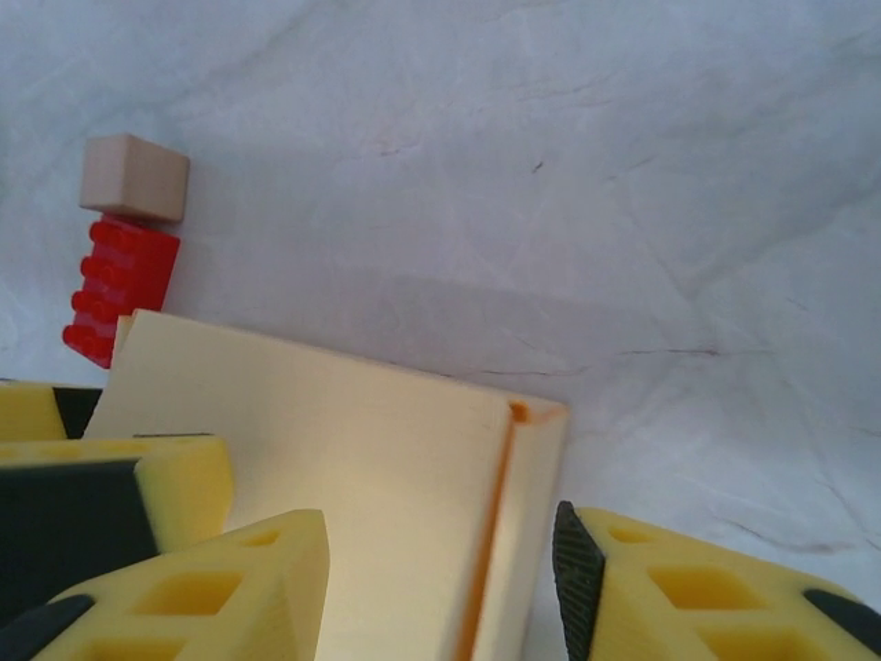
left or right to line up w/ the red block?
left

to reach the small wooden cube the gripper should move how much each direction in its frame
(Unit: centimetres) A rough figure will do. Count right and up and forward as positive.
(-13, +3, +16)

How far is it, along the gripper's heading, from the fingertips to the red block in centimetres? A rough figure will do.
15

